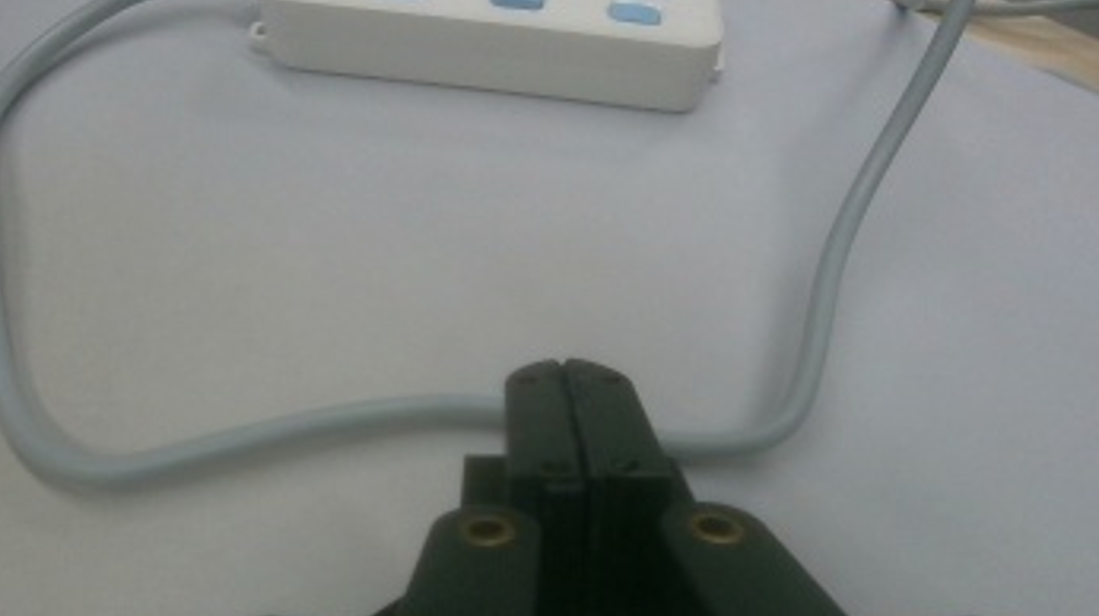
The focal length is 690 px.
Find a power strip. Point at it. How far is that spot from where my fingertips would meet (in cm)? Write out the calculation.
Where the fingertips would meet: pixel (555, 411), depth ≈ 11.2 cm
Power strip: pixel (611, 46), depth ≈ 24.0 cm
Forward = object depth - fingertip depth = 24.0 - 11.2 = 12.8 cm
Right of the fingertips ≈ 3.0 cm
Down from the fingertips ≈ -12.0 cm
Total distance = √(forward² + right² + down²) = √(12.8² + 3.0² + (-12.0)²) = 17.8 cm
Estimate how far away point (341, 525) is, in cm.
16.8
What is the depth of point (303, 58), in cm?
25.4
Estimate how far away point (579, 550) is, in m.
0.08
